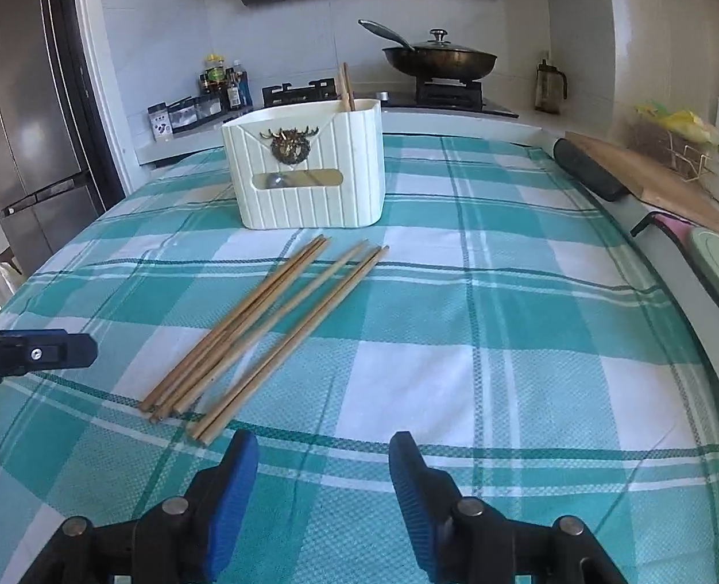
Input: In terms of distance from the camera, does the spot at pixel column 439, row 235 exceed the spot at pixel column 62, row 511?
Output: Yes
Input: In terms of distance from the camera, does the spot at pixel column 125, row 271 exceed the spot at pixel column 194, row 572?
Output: Yes
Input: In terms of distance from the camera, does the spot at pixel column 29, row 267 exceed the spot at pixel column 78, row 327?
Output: Yes
